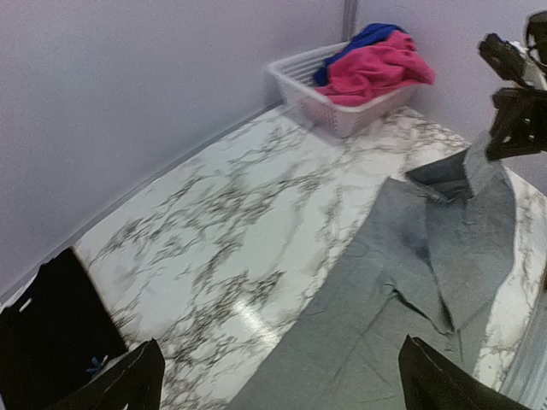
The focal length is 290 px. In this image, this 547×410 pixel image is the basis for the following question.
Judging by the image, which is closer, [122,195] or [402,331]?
[402,331]

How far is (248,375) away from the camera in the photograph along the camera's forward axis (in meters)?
0.335

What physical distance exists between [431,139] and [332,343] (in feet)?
1.691

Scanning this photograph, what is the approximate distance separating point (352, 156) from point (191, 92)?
1.142 feet

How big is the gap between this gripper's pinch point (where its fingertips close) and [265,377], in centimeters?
28.8

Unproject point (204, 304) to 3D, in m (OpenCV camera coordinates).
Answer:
(-0.108, 0.136, 0.396)

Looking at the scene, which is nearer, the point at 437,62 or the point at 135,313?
the point at 135,313

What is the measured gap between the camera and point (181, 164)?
0.571 metres

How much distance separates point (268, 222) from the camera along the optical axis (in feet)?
1.570

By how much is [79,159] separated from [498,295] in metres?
0.758

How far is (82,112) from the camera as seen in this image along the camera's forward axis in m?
0.381

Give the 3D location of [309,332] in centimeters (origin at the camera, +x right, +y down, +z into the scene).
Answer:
(4.1, 16.1, 35.7)

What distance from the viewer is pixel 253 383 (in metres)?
0.326

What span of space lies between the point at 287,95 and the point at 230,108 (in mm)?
136

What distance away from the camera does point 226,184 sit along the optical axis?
53.4 cm

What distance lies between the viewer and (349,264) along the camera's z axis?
0.417 m

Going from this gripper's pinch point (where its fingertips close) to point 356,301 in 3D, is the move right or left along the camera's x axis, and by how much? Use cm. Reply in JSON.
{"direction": "right", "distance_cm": 10.5}

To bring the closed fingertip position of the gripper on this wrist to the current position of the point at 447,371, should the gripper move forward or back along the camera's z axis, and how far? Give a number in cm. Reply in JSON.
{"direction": "back", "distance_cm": 2.9}

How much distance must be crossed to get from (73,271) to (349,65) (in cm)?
63.6

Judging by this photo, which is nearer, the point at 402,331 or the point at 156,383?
the point at 156,383

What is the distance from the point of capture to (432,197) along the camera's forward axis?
0.481m

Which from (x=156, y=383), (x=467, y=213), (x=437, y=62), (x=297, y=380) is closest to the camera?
(x=156, y=383)

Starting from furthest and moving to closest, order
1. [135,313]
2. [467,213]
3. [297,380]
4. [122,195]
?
[122,195], [467,213], [135,313], [297,380]

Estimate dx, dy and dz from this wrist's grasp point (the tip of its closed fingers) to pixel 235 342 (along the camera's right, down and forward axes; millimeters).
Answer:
(-60, 126, 270)

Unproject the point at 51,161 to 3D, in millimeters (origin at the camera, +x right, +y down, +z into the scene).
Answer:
(-387, -83, 381)

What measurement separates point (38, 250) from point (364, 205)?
641 millimetres

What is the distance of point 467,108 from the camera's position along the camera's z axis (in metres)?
0.585
